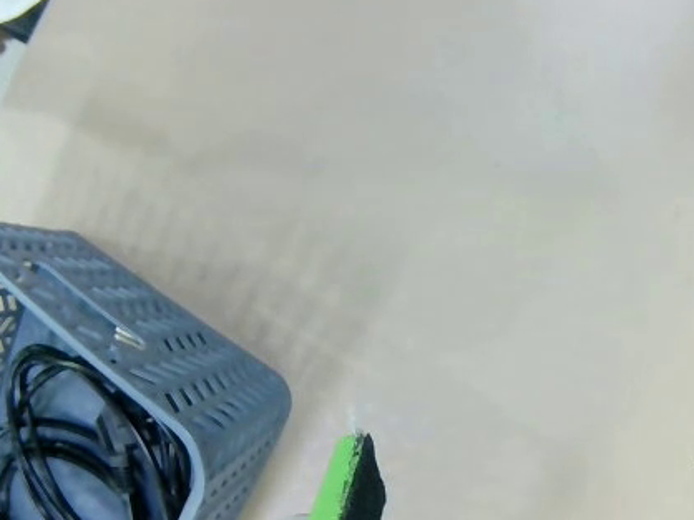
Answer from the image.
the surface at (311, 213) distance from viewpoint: 0.335m
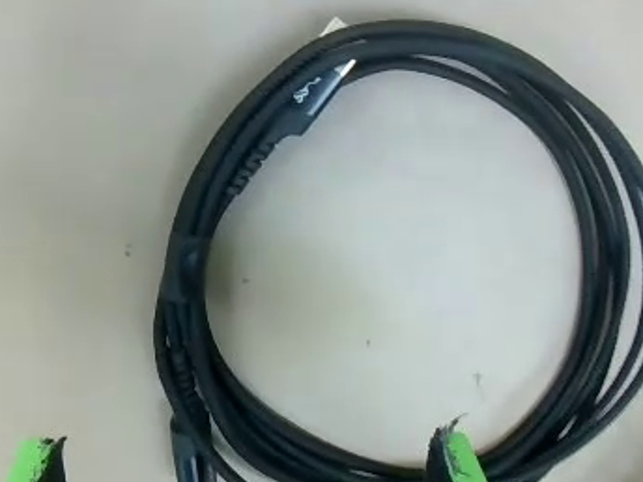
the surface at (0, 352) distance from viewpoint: 0.199m
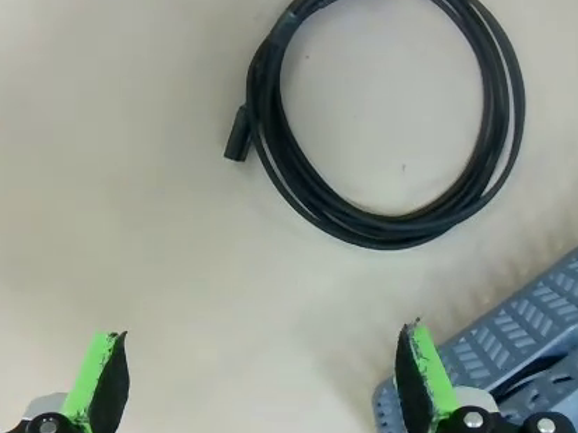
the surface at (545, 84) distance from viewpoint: 0.295m
